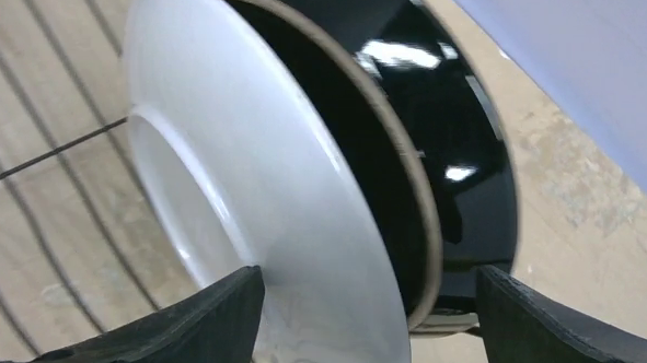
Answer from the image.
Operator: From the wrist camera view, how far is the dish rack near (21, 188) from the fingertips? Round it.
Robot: About 8 inches.
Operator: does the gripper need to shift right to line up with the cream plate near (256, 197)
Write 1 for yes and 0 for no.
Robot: 0
